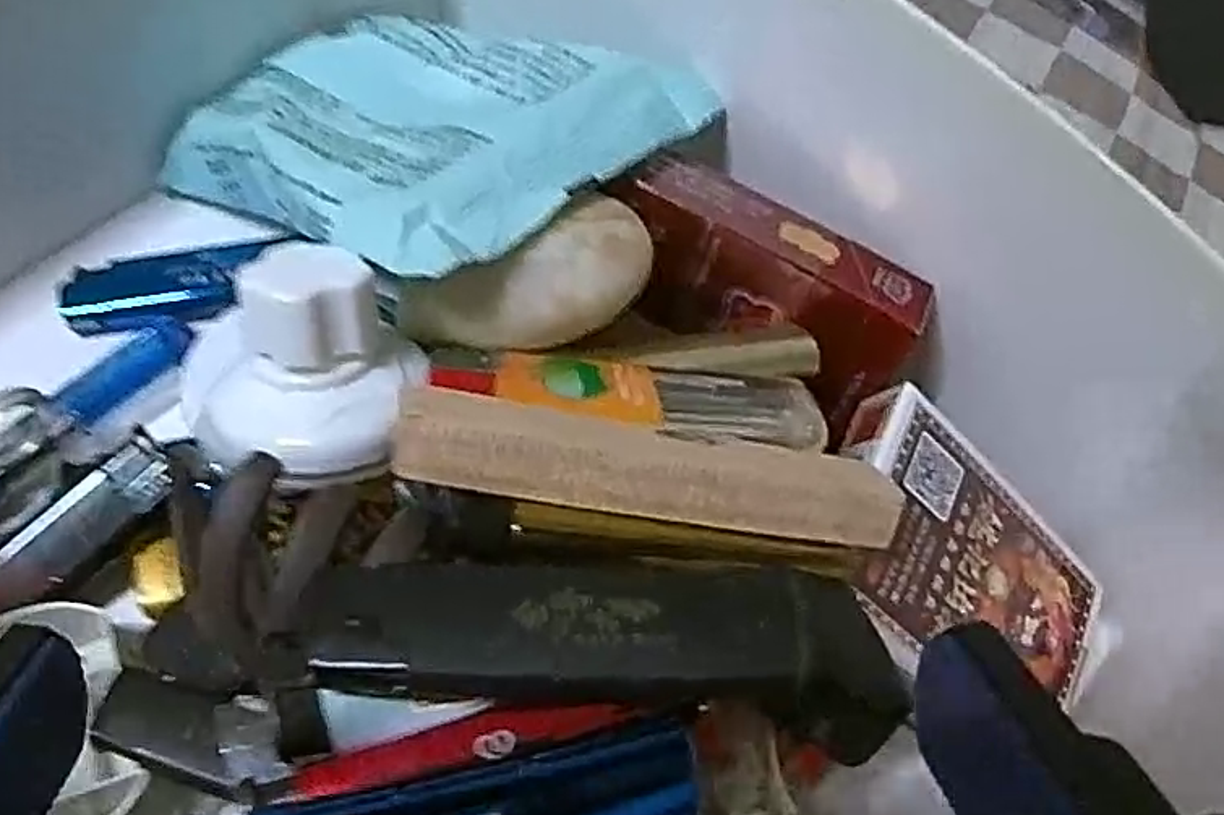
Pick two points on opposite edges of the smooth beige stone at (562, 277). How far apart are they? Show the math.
Real span ~ 5.4 cm
Opposite edges: (425, 344), (650, 235)
Span in pixels = sqrt((650 - 425)**2 + (344 - 235)**2) = 250 px
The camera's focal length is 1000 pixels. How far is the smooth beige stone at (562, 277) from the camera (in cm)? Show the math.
Depth = focal length * real span / span in pixels = 1000 * 5.4 / 250 = 21.6 cm
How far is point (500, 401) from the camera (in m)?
0.181
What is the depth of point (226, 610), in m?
0.169
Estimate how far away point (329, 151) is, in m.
0.234
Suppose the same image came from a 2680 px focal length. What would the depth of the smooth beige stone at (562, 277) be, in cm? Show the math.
Depth = focal length * real span / span in pixels = 2680 * 5.4 / 250 = 57.9 cm
